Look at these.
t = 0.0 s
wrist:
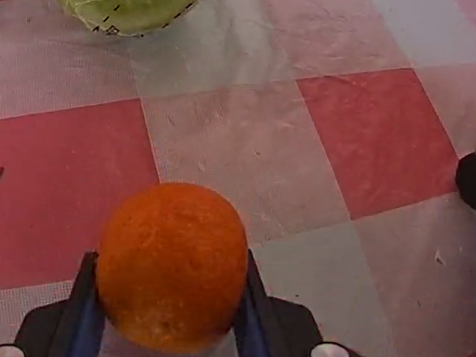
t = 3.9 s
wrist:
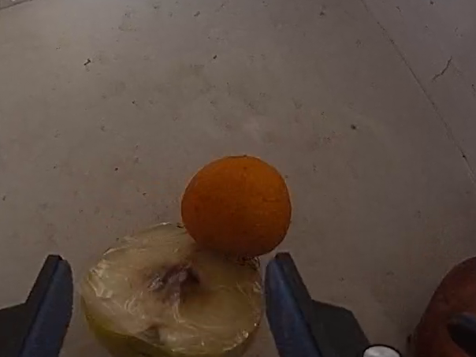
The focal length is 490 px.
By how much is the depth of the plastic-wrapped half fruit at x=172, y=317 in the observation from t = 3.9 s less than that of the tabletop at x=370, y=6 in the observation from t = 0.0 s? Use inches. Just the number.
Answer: 2.0
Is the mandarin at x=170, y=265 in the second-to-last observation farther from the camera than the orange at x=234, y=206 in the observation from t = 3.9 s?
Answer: No.
